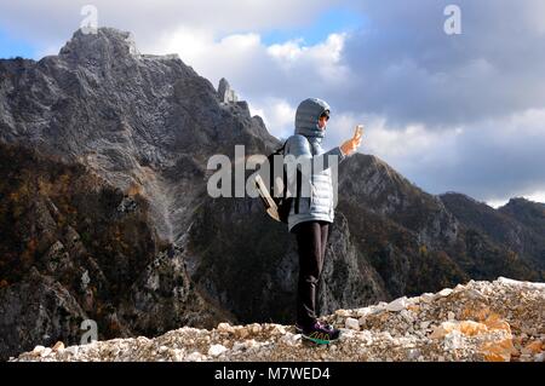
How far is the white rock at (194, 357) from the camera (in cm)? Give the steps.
Opposite edges: (185, 359), (202, 359)
Actual size ~ 25.2 cm
Apparent size = 202 - 185 = 17 px
Focal length ~ 580 px
Distance from the camera = focal length * actual size / apparent size = 580 * 25.2 / 17 = 859.8 cm
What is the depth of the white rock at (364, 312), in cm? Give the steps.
Opposite edges: (356, 314), (372, 311)
Actual size ~ 30.3 cm
Apparent size = sqrt((372 - 356)**2 + (314 - 311)**2) = 16 px
Distance from the camera = focal length * actual size / apparent size = 580 * 30.3 / 16 = 1098.4 cm
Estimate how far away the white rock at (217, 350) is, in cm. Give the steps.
Opposite edges: (207, 352), (227, 348)
Actual size ~ 30.9 cm
Apparent size = sqrt((227 - 207)**2 + (352 - 348)**2) = 20 px
Distance from the camera = focal length * actual size / apparent size = 580 * 30.9 / 20 = 896.1 cm
